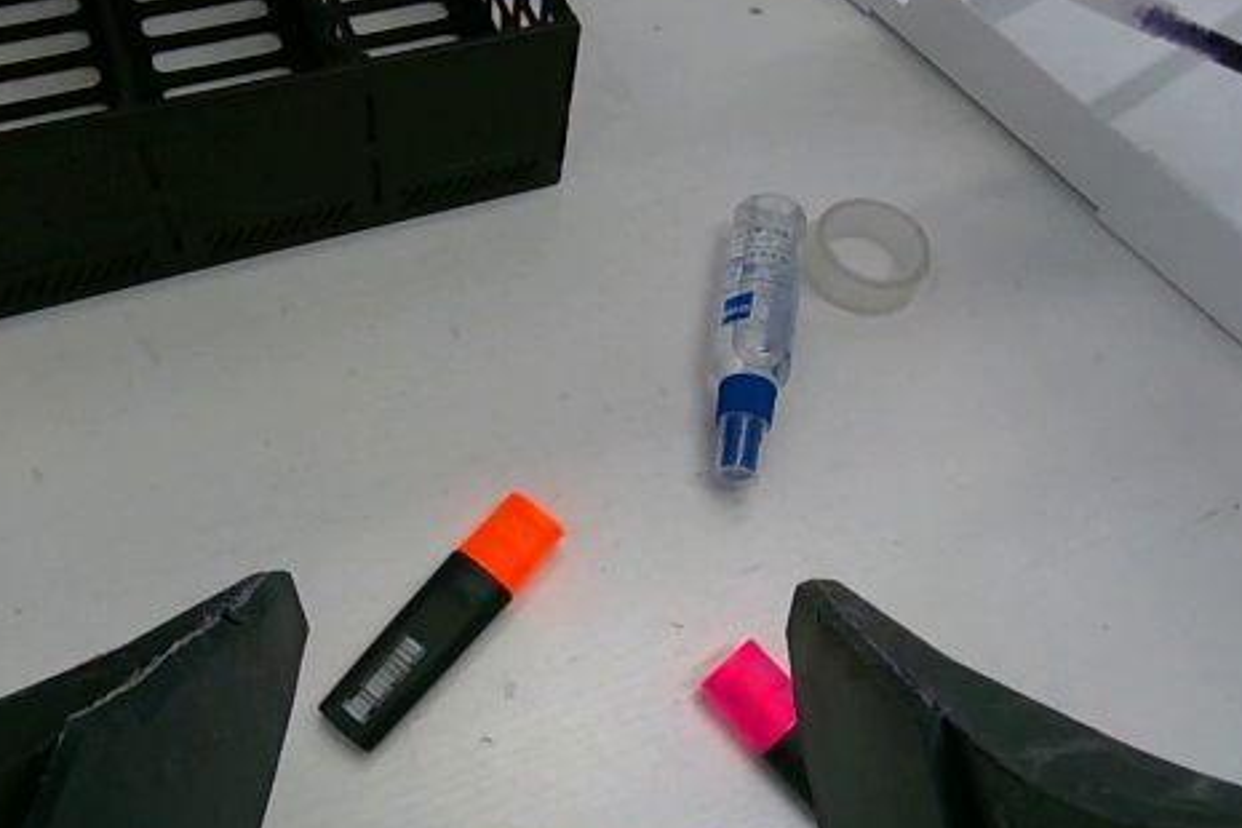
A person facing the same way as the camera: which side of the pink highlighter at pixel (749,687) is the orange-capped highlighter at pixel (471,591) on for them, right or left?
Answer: Left
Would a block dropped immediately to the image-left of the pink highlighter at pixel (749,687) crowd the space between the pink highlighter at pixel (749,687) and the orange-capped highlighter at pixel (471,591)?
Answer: Yes
